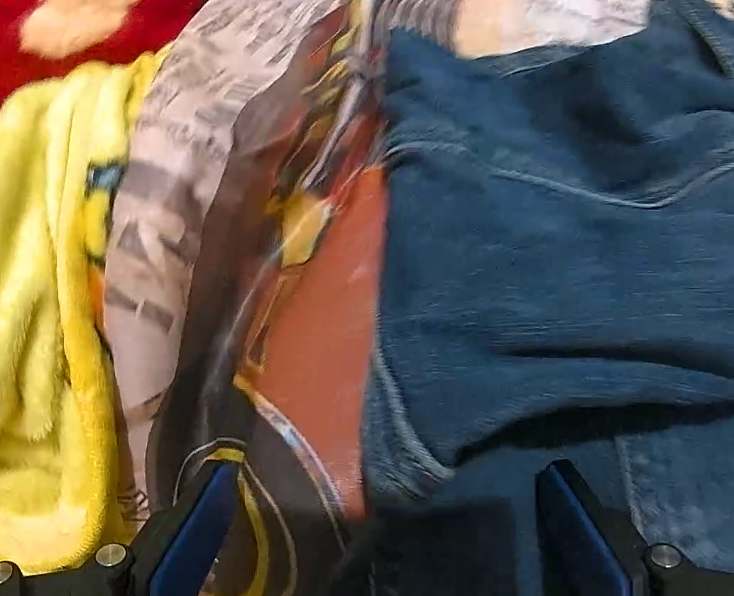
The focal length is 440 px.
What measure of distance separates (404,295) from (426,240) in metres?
0.019

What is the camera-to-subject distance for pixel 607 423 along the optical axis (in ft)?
0.345

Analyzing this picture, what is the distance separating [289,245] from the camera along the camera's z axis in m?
0.194

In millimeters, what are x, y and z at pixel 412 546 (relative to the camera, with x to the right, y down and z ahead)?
(11, 61, 96)

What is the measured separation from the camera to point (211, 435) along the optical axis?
0.167m

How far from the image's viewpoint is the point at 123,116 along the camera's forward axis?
16.4 centimetres

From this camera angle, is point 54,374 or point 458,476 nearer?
point 458,476

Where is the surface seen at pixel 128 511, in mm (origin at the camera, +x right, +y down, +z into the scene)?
(-93, 78, 134)

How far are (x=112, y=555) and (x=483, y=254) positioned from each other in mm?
123

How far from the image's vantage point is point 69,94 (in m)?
0.168

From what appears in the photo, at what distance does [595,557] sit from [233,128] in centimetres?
20.0

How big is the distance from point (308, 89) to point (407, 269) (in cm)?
12.6

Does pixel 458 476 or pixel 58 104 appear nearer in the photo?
pixel 458 476

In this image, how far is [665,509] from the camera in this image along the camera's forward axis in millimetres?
86

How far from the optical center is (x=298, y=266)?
182mm

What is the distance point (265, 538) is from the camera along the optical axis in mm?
112

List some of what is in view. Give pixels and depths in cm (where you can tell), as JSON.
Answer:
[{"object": "blue denim jacket", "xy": [635, 233]}, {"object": "printed bedspread", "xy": [216, 128], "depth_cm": 17.4}]

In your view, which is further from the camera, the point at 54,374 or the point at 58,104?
the point at 58,104
